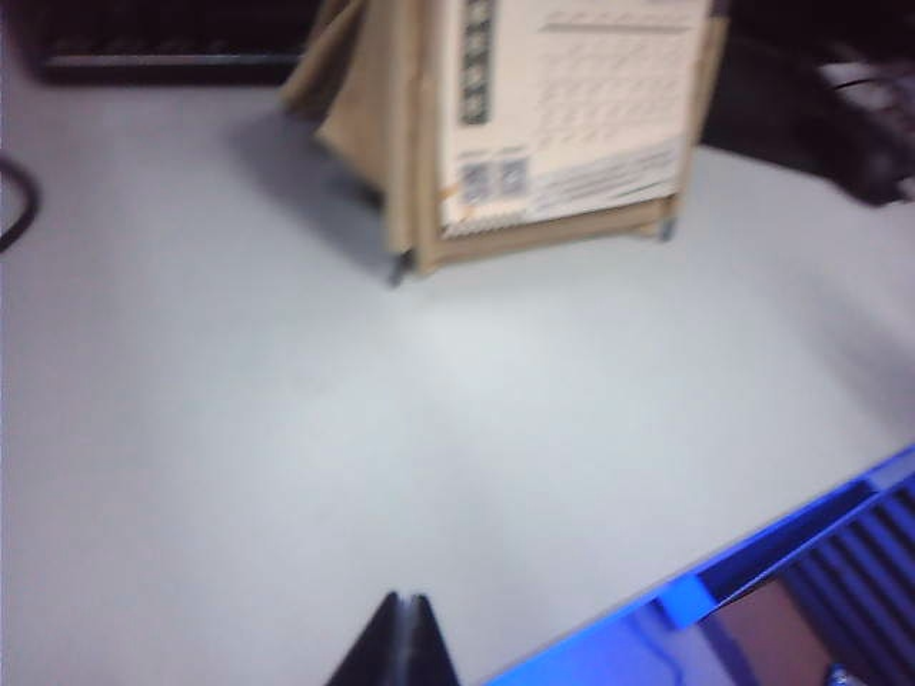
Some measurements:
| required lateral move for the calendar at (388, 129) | Left |
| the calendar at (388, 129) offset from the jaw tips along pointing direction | 22.0 cm |
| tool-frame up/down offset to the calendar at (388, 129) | 2.6 cm up |
